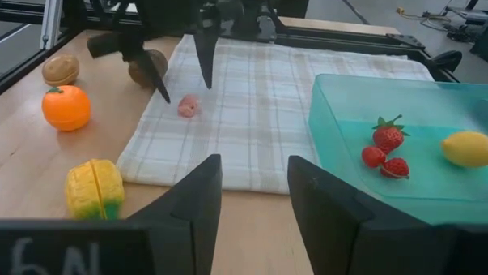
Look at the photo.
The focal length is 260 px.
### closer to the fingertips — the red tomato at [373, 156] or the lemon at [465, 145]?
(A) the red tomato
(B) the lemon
A

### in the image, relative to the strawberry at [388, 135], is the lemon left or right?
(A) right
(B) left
A

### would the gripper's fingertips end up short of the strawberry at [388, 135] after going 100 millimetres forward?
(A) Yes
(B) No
A

